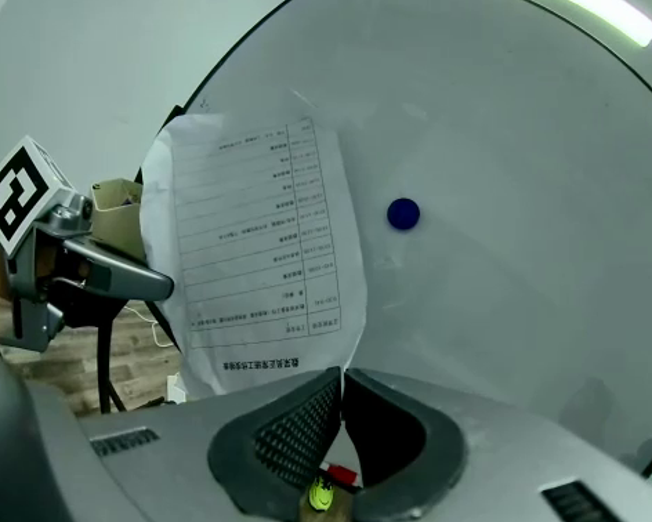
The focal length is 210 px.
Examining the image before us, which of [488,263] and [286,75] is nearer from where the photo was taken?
[488,263]

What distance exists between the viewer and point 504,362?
0.506ft

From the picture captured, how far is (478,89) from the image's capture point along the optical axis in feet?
0.564

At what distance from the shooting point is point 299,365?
19.8 cm

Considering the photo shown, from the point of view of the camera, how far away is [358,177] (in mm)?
206

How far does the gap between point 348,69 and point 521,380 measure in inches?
16.74

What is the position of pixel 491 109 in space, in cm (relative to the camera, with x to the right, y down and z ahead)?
(18.8, -17.7, 16.8)

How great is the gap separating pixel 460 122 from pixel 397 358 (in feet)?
0.858

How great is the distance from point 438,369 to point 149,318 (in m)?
1.910

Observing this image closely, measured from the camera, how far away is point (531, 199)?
0.504 feet

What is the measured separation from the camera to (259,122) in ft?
0.798

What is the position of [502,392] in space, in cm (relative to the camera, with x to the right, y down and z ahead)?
(17.9, 13.8, 15.1)

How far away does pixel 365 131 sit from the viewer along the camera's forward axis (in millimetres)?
208

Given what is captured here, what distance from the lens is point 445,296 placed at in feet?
0.580

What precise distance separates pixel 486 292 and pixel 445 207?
0.299 ft

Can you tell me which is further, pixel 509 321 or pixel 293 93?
pixel 293 93

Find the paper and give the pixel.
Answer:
(263, 240)
